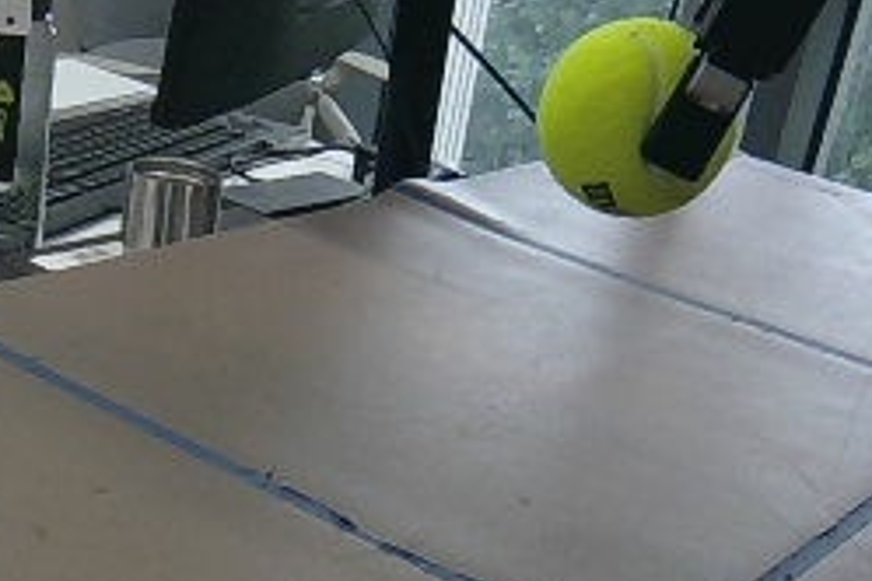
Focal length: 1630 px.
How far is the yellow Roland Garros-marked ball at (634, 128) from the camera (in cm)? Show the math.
Real span ≈ 5.8 cm
Endpoints: (583, 36), (677, 204)
Span in pixels = sqrt((677 - 583)^2 + (204 - 36)^2) = 193 px
Distance = focal length * real span / span in pixels = 1630 * 5.8 / 193 = 49.0 cm
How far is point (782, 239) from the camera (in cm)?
109.5
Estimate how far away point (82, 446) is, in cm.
65.7
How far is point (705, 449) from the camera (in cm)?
74.6
